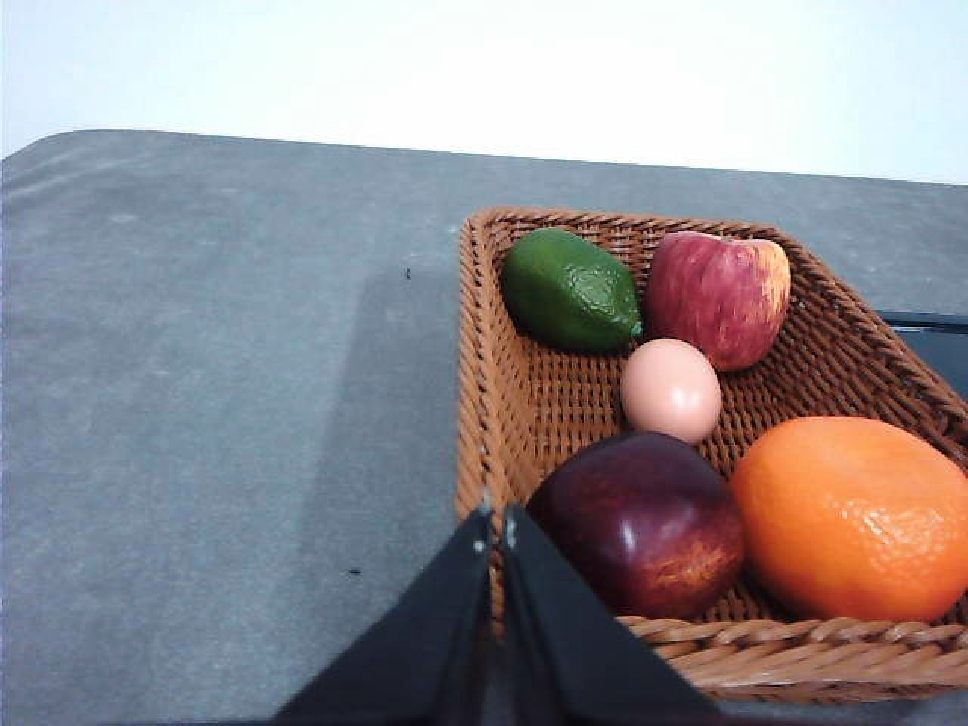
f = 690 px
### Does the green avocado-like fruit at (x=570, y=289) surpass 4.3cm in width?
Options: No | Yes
Yes

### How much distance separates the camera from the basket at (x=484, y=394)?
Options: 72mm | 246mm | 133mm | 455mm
246mm

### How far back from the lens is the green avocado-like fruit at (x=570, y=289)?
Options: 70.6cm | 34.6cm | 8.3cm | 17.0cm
34.6cm

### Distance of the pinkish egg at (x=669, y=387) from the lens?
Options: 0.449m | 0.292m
0.292m

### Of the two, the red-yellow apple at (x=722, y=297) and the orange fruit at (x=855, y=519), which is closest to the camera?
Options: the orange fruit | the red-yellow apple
the orange fruit

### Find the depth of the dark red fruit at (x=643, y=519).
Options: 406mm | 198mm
198mm

